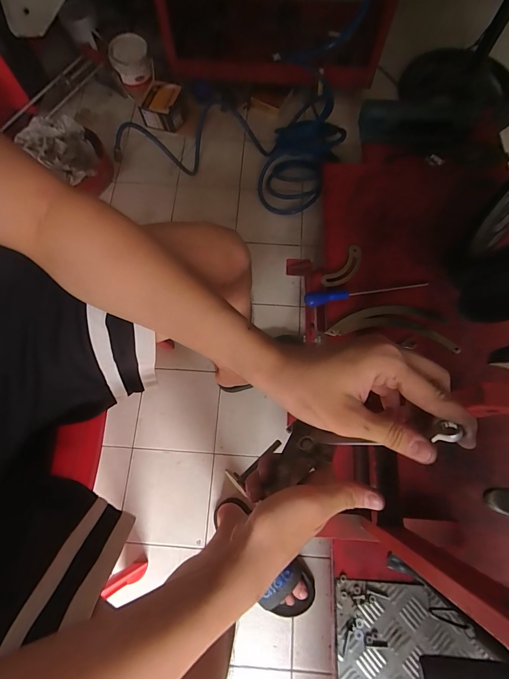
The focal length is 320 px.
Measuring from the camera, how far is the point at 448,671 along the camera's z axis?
31.3cm

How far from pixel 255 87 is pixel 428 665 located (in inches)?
52.86

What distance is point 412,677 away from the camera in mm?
482

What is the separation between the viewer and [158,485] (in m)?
0.738

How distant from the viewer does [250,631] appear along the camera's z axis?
2.122 feet

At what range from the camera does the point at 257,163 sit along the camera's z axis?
3.189 feet

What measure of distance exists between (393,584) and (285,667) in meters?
0.316

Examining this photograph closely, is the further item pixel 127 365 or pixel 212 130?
pixel 212 130

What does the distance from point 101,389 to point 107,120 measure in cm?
112.9

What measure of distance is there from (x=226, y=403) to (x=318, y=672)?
561 mm

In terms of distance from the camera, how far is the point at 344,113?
996 millimetres

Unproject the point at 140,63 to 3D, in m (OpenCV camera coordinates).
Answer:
(-0.335, -0.810, 0.932)

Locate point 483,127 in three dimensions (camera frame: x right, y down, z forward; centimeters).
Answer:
(54.1, -50.0, 74.9)

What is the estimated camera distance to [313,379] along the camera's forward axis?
0.706 ft

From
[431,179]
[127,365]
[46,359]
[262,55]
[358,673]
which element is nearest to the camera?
[46,359]

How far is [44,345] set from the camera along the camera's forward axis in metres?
0.334

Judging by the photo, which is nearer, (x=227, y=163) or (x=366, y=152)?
(x=366, y=152)

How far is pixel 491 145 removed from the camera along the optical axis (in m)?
0.751

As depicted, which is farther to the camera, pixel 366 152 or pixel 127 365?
pixel 366 152

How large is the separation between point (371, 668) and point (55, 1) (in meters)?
1.495

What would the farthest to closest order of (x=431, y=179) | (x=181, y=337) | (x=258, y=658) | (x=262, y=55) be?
1. (x=262, y=55)
2. (x=431, y=179)
3. (x=258, y=658)
4. (x=181, y=337)

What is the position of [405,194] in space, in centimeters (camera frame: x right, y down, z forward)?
(36.3, -34.7, 76.0)

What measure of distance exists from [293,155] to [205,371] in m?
0.682
